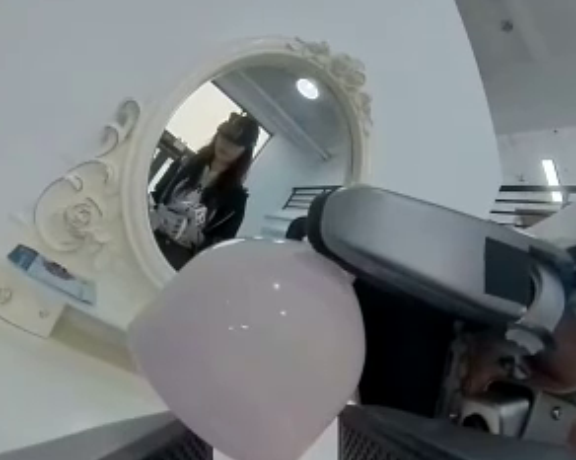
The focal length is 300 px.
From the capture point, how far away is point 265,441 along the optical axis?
71 mm

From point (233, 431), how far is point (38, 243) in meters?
0.559

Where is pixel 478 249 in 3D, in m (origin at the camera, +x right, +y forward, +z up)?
(0.062, 0.087, -0.006)

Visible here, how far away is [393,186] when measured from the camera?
0.806 metres

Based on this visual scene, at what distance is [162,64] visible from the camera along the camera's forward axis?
0.529 m

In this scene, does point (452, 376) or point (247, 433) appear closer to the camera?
point (247, 433)

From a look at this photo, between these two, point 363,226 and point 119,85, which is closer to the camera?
point 363,226

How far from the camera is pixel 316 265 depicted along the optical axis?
101 mm

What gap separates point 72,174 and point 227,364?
0.551 m

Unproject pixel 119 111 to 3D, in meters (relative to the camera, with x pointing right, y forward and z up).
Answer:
(-0.307, 0.490, 0.222)

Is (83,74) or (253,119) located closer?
(83,74)

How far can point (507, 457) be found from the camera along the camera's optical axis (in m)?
0.047

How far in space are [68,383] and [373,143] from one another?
0.810 meters

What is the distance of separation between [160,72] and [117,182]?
0.232 m

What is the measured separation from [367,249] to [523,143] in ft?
17.593

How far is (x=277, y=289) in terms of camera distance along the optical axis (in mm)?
85

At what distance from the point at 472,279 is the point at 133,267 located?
563 mm

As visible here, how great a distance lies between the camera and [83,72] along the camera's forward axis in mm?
486

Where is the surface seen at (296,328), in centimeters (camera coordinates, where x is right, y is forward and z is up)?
(0.3, 8.2, -2.8)

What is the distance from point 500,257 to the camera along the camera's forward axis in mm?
86

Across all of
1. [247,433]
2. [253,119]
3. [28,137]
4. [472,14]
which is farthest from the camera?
[472,14]

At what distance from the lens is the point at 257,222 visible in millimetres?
704

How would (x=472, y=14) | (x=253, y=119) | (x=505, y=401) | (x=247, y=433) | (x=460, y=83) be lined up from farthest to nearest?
(x=472, y=14) → (x=460, y=83) → (x=253, y=119) → (x=505, y=401) → (x=247, y=433)
